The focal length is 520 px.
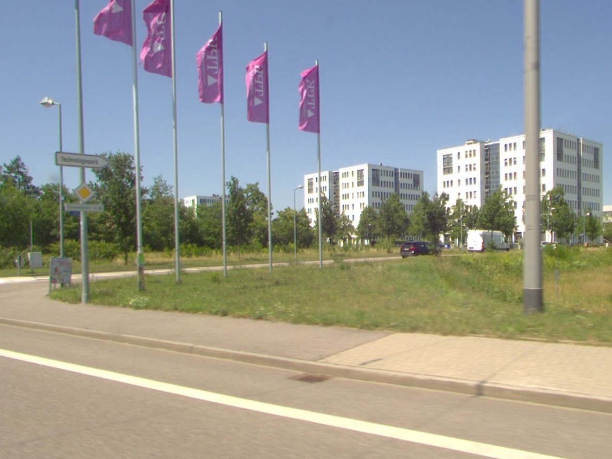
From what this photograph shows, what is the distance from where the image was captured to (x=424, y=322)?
925cm

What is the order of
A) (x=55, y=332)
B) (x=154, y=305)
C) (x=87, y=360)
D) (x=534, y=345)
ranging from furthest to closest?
1. (x=154, y=305)
2. (x=55, y=332)
3. (x=87, y=360)
4. (x=534, y=345)

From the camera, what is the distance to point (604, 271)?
47.2 meters

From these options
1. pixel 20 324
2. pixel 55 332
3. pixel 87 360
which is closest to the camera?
pixel 87 360

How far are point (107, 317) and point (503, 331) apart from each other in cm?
861

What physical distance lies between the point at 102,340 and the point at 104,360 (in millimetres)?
2106

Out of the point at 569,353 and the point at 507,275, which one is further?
the point at 507,275

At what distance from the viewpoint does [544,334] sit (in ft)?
25.2

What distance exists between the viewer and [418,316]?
10006 millimetres

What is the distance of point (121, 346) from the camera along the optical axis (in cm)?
918

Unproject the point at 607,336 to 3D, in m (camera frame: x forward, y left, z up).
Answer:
(7.24, -4.53, -1.53)

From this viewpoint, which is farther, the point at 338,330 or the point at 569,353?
the point at 338,330

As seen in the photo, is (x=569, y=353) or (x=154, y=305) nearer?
(x=569, y=353)

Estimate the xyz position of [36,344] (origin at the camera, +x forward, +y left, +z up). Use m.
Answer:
(9.46, 4.52, -1.89)

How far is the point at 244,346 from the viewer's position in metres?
8.38

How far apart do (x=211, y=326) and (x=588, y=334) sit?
6833mm

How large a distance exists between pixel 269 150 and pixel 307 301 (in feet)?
52.5

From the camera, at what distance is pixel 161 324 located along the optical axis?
10.9 meters

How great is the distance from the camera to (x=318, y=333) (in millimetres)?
9175

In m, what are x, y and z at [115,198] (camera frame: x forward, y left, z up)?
(40.92, 13.88, 2.15)

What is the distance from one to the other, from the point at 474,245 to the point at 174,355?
162 ft

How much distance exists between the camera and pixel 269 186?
28884mm

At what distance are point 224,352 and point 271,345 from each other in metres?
0.75
